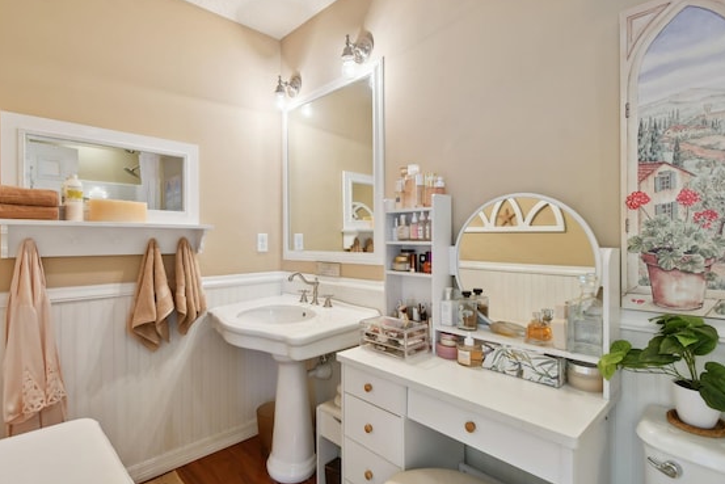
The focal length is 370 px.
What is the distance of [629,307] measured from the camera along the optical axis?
1224 mm

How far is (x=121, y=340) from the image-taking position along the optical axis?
6.33ft

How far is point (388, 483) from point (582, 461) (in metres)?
0.60

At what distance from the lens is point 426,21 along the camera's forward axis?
5.88 ft

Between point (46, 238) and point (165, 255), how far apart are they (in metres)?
0.53

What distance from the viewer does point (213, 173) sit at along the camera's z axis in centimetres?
227

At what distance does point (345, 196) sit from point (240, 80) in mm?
1079

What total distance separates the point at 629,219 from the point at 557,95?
0.52m

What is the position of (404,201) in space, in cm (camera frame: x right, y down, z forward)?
(19, -19, 173)

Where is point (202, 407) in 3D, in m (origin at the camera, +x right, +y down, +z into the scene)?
(-0.98, 1.01, 2.23)

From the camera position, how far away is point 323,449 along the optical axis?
1.89 m

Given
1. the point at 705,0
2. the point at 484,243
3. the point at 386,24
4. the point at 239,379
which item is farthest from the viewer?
the point at 239,379

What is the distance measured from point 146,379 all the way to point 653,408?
7.44 feet

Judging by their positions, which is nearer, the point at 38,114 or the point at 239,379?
the point at 38,114

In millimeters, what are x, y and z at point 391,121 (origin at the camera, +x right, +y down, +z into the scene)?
(152, -644, 1969)

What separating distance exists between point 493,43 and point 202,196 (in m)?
1.76

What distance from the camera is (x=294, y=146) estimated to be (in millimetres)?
2545

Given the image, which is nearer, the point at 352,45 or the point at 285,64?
the point at 352,45

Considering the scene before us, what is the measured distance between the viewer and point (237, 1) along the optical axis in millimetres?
2190

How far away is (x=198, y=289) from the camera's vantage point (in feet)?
6.78

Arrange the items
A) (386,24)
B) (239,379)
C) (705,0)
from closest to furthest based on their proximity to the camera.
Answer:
1. (705,0)
2. (386,24)
3. (239,379)

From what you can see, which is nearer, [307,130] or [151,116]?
[151,116]

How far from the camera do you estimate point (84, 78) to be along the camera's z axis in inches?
71.8
